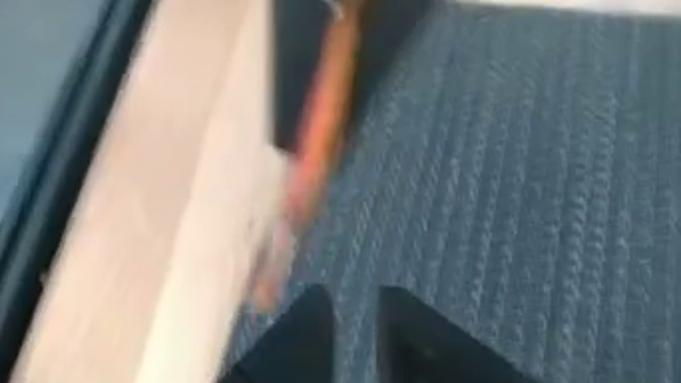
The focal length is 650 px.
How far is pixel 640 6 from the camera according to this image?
275mm

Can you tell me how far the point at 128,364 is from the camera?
212 millimetres

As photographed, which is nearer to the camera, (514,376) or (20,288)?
(514,376)

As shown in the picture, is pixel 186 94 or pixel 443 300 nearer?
pixel 443 300

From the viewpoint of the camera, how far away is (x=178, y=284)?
22.7 cm

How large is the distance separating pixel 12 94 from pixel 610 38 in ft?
4.44

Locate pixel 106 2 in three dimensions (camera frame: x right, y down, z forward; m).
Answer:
(-0.115, -0.092, 0.314)

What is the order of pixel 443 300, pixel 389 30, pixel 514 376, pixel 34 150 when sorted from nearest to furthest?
pixel 514 376 < pixel 389 30 < pixel 443 300 < pixel 34 150

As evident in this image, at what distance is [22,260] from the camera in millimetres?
240

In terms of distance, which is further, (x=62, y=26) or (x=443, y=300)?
(x=62, y=26)

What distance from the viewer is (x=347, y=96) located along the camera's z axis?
0.12 metres

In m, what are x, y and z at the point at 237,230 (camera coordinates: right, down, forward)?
(-0.038, 0.015, 0.237)

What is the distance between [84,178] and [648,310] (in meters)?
0.21

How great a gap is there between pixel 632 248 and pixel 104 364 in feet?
0.59

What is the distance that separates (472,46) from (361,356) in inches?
5.44

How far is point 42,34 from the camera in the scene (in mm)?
1436

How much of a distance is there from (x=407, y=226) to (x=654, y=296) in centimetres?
8.0

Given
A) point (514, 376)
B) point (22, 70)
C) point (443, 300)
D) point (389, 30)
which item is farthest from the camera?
point (22, 70)

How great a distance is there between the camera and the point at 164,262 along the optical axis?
0.23 metres

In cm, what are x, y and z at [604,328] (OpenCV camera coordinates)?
(8.1, 4.2, 20.4)

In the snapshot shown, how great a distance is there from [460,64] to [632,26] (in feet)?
0.22

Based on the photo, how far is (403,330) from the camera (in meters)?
0.09

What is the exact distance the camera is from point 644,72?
25.7 cm
